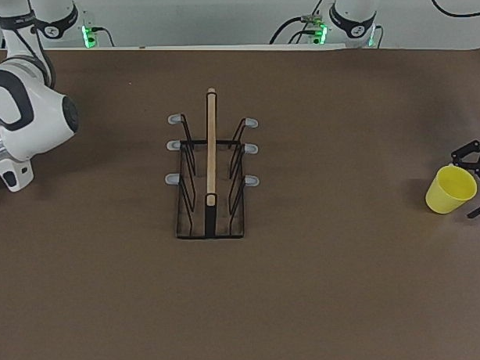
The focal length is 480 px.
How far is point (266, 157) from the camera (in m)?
1.056
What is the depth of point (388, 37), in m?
2.097
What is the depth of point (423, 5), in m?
1.947
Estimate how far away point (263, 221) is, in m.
0.966
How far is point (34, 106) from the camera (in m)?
0.851
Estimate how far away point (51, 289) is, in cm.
87.8
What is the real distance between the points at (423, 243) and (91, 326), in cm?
64.7
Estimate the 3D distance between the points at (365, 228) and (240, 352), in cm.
35.1
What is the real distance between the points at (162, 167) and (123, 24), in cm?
108.5
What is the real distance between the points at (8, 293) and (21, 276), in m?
0.035
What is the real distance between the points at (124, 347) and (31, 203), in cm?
35.2
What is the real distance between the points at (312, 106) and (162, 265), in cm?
51.8
